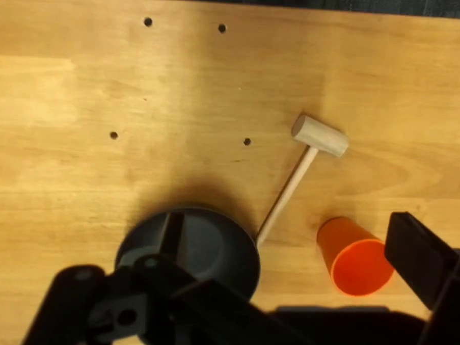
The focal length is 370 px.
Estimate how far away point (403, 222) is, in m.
0.147
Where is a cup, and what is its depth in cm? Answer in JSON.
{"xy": [361, 270], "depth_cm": 47.9}
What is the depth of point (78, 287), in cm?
10.1
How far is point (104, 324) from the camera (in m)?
0.111
